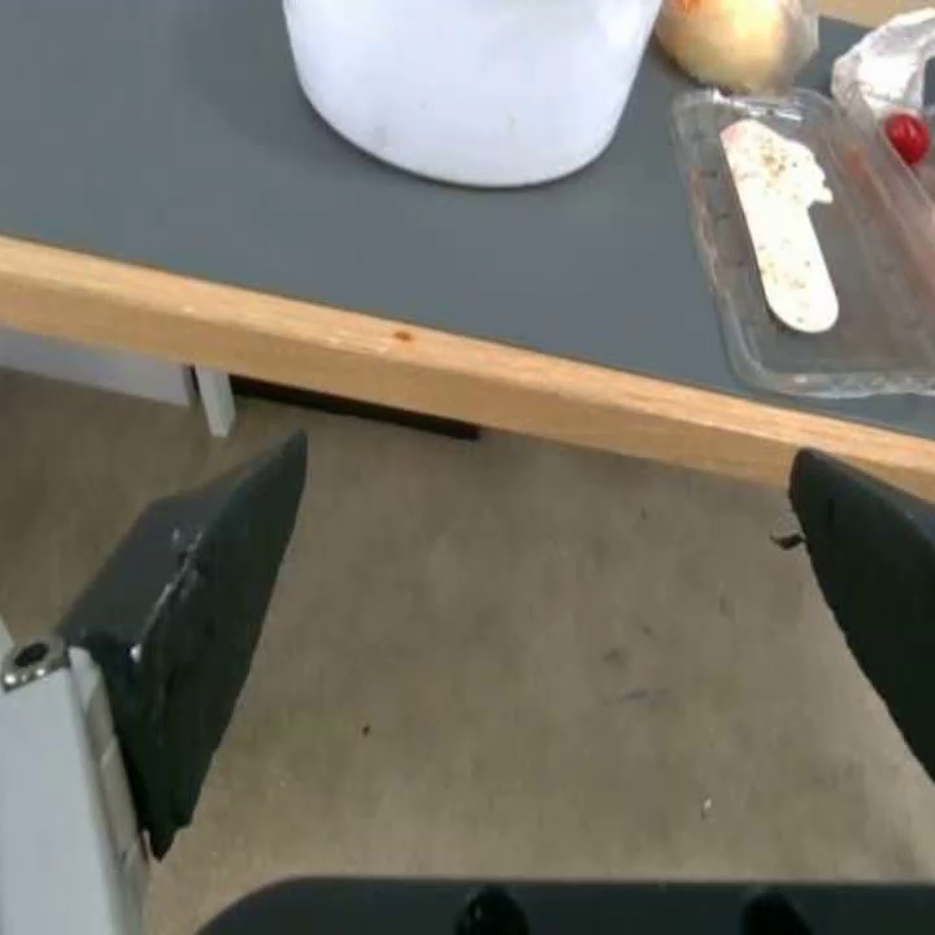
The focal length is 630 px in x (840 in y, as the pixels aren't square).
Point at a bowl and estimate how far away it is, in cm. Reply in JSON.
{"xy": [473, 78], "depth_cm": 28.3}
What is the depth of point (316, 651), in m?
0.897
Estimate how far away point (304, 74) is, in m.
0.332
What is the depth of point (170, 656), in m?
0.081
